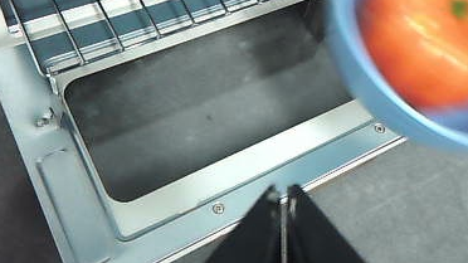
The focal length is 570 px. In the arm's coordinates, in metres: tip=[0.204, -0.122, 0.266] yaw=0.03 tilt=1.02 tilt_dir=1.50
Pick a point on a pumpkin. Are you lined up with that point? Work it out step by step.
Pumpkin: at (437, 30)
Spot straight below the gripper: below the picture
Gap right in the picture: about 0.091 m
Gap up in the picture: about 0.135 m
Picture right, in the arm's axes = (cos(yaw), sin(yaw)) = (cos(0.03), sin(0.03)) = (1.000, 0.030)
Picture up, in the arm's axes = (-sin(yaw), cos(yaw)) = (-0.030, 1.000)
Move = gap right * picture right + gap up * picture up = 0.091 * (1.000, 0.030) + 0.135 * (-0.030, 1.000) = (0.087, 0.138) m
Goal = tip + move = (0.204, -0.122) + (0.087, 0.138) = (0.291, 0.016) m
Distance to move = sqrt(0.087^2 + 0.138^2) = 0.163 m
Lined up (within 0.02 m)? 0.163 >= 0.02, so no
